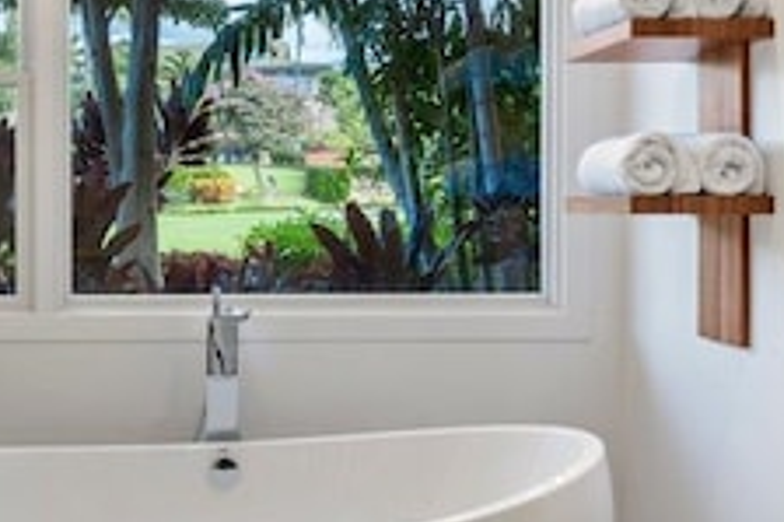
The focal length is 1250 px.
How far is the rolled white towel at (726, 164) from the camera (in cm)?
259.2
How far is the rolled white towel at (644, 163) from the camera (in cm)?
261.5
